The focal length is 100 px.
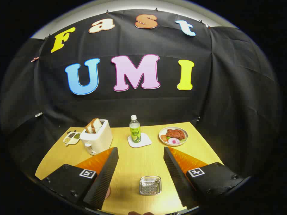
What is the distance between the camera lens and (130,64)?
64.7cm

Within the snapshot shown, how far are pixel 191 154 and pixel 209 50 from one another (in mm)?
1049

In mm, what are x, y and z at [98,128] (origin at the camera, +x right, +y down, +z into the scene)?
(-264, 136, 513)

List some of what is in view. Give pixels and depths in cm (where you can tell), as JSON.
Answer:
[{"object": "white coaster", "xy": [145, 140], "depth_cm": 59.5}, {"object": "green-labelled bottle", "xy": [135, 129], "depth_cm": 54.2}, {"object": "wire cutlery holder", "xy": [150, 185]}, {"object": "yellow wooden table", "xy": [139, 161], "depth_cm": 43.7}, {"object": "white toaster", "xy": [97, 137], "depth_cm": 42.8}, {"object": "black cloth wall", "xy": [139, 104], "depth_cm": 79.4}]

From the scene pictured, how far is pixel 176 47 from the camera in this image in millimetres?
616

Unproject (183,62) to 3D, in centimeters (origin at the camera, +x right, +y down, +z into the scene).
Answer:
(33.2, -42.9, 68.3)

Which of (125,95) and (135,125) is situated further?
(125,95)

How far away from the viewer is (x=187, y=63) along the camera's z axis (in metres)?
0.690

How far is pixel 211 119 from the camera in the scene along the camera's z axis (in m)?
0.808

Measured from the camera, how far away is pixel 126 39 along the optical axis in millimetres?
551

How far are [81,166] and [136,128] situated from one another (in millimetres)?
474

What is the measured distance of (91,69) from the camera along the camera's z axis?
62.3 cm

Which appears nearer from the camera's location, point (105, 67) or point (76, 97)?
point (105, 67)

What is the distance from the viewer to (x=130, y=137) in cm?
63.7

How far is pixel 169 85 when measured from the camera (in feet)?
2.465

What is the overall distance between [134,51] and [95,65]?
0.311 m

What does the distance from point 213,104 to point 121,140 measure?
0.897 metres

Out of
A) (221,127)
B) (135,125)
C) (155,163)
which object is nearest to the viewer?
(155,163)
